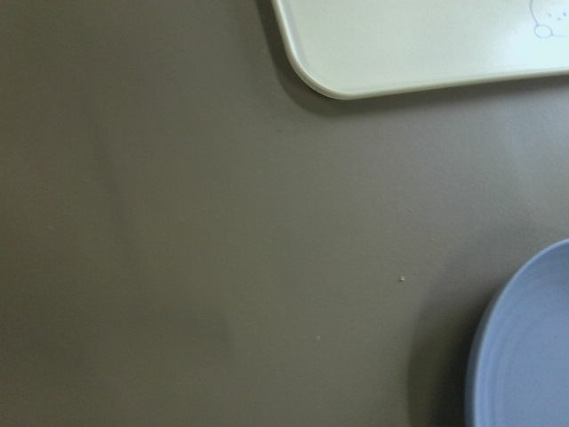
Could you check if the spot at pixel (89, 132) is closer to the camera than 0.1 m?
no
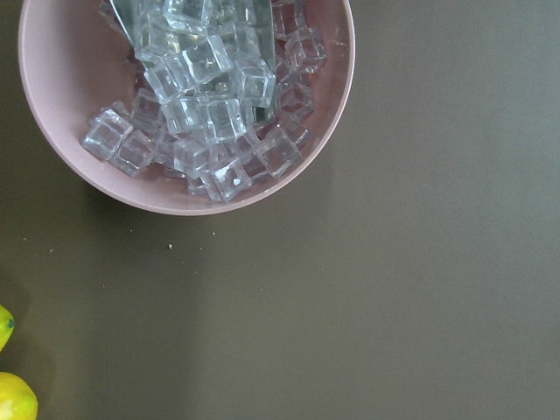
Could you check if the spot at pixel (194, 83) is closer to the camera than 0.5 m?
yes
